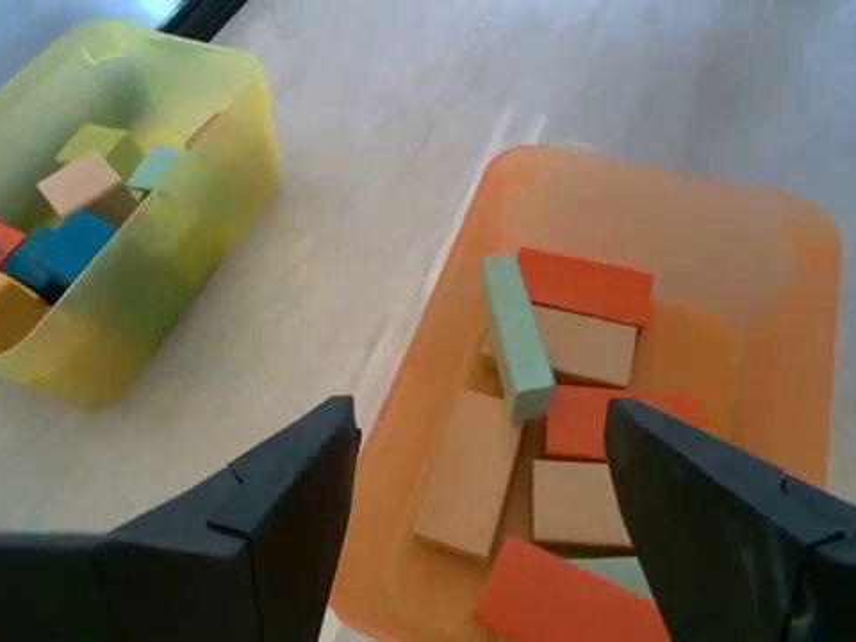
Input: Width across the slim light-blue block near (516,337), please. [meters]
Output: 0.018 m
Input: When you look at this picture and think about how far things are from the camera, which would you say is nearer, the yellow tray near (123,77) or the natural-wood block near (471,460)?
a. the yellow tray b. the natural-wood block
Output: b
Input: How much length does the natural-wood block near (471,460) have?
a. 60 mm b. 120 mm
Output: a
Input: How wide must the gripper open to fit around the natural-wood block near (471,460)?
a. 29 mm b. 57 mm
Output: a
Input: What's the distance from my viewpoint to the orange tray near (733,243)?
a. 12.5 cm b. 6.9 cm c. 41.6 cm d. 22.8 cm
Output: d
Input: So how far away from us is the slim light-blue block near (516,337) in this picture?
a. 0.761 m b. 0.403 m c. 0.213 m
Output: c
